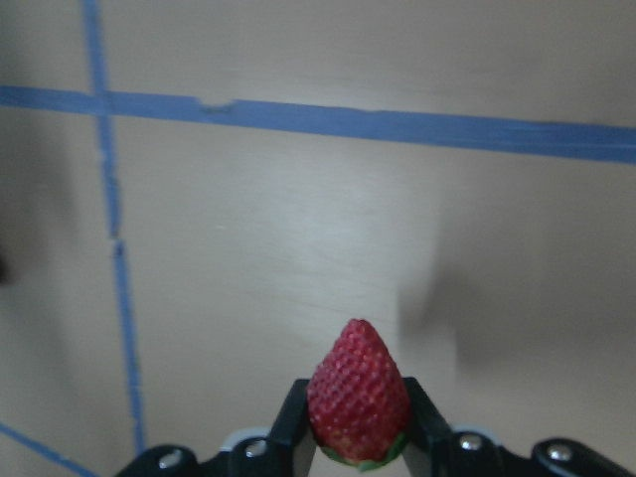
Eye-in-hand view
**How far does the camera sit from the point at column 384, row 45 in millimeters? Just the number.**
150

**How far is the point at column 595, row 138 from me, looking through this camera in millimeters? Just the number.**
132

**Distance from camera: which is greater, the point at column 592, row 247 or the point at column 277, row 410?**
point at column 277, row 410

